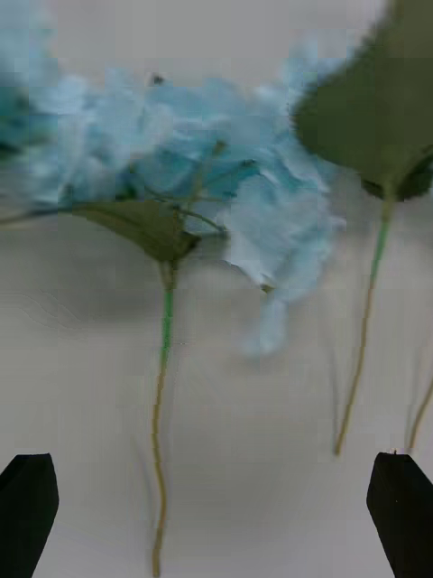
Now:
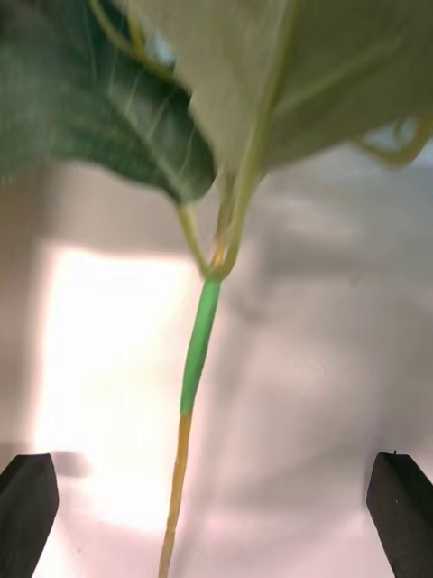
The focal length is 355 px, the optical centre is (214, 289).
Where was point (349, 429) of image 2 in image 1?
[52, 315]
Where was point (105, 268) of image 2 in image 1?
out of view
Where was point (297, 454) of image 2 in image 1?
[28, 332]
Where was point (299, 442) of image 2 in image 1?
[28, 326]
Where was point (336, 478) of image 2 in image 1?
[51, 340]
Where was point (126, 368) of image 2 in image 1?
out of view
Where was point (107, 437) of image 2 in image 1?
out of view
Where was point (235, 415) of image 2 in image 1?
out of view
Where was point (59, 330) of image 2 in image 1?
out of view
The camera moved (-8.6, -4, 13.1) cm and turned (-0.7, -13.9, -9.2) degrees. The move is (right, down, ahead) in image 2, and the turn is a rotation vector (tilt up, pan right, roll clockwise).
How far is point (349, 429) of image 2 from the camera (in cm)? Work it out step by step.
Match in image 1: (52, 315)
Lens distortion: small
Without the rotation = (52, 315) rotated by (0.7, 13.9, 9.2) degrees = (146, 291)
Parallax in x = 146 − 349 = -203 px
Pixels from centre = 146 − 214 = -68 px
Depth = (focal length × move right − pixels from centre × move ahead) / parallax = (355 × (-8.6) − (-68) × 13.1) / (-203) = (-3053 − (-890.8)) / (-203) = -2162.2 / (-203) = 10.7 cm
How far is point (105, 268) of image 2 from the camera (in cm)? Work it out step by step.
Match in image 1: out of view, so can't triangulate
Depth by eye ≈ 10.3 cm
